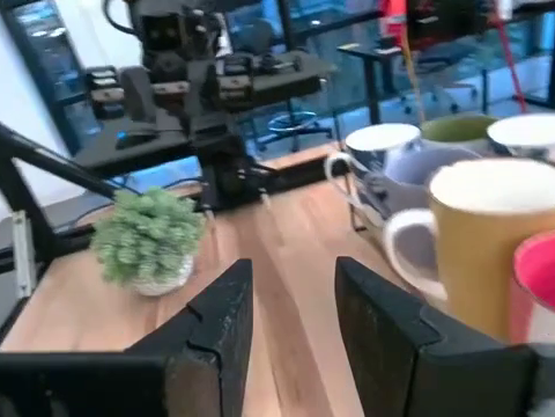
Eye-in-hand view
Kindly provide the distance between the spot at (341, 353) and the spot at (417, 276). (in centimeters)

11.6 centimetres.

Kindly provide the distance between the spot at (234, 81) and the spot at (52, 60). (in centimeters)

355.0 centimetres.

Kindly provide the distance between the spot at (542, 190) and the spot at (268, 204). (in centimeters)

47.2 centimetres.

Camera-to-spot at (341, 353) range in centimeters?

37.4 centimetres.

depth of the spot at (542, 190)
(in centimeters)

25.9 centimetres.

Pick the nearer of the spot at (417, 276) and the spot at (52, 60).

The spot at (417, 276).

